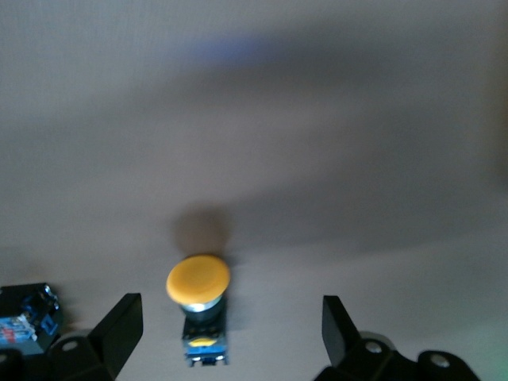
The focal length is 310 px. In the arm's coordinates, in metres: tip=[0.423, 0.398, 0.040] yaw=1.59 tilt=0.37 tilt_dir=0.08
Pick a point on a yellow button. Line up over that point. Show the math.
Yellow button: pixel (198, 279)
Where the gripper would land: (237, 251)
Error right in the image ≈ -0.023 m
Error up in the image ≈ -0.004 m
Image right, in the arm's axes = (cos(yaw), sin(yaw)) = (cos(1.59), sin(1.59)) = (-0.019, 1.000)
Image up, in the arm's axes = (-sin(yaw), cos(yaw)) = (-1.000, -0.019)
Move = error right × image right + error up × image up = -0.023 × (-0.019, 1.000) + (-0.004) × (-1.000, -0.019) = (0.004, -0.023) m
Target = tip + move = (0.423, 0.398) + (0.004, -0.023) = (0.427, 0.375) m
Length of the move = √(0.004² + (-0.023)²) = 0.023 m
Lined up to begin with (within 0.02 m)? 0.023 ≥ 0.02, so no
